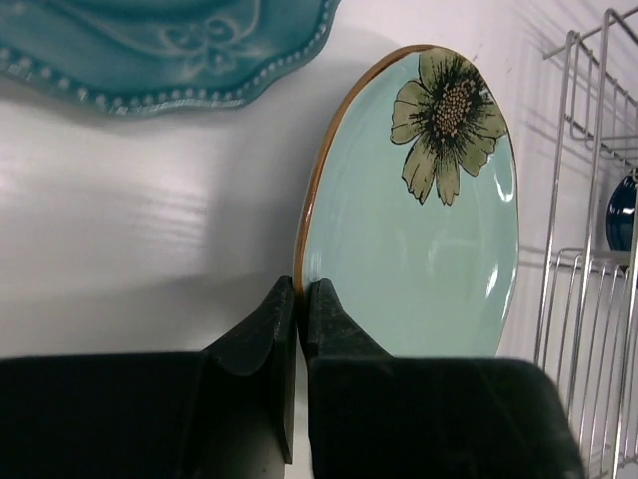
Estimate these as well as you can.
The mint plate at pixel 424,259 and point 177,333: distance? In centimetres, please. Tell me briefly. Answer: Roughly 13.2 centimetres in a straight line.
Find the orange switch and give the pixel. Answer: No orange switch in view, so I can't say.
